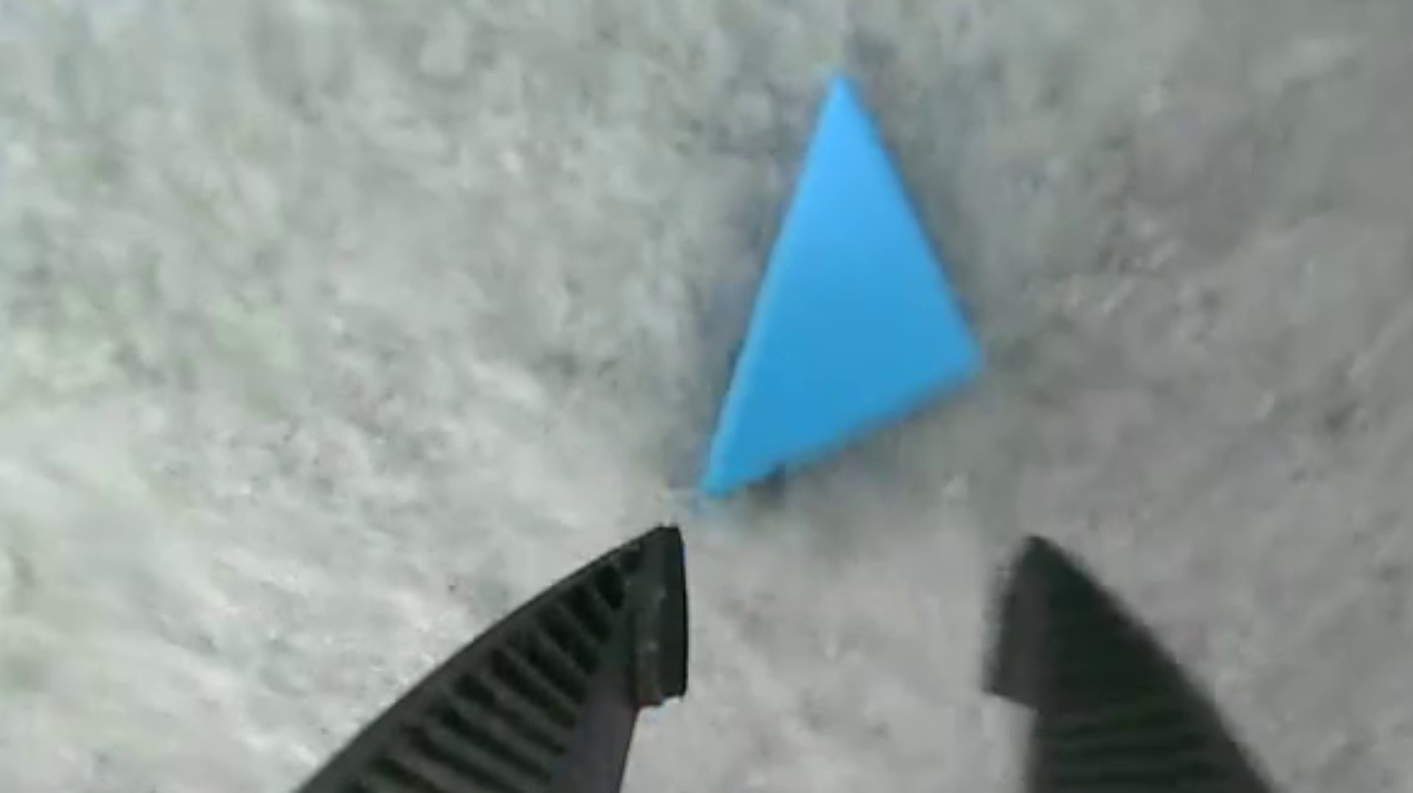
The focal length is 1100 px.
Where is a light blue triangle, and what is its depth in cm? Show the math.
Position in the image: (845, 306)
Edges: (763, 282), (979, 352)
Size in the image = sqrt((979 - 763)**2 + (352 - 282)**2) = 227 px
Physical size ~ 2.4 cm
Distance from the camera = focal length * physical size / size in the image = 1100 * 2.4 / 227 = 11.6 cm
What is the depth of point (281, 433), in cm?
13.0
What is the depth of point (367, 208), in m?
0.122
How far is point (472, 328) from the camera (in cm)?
12.7
